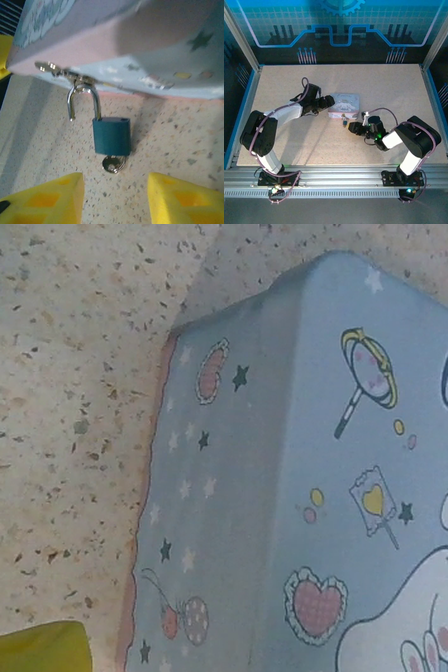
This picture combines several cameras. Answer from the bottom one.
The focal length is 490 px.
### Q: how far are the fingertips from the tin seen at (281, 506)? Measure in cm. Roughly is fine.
The gap is 3 cm.

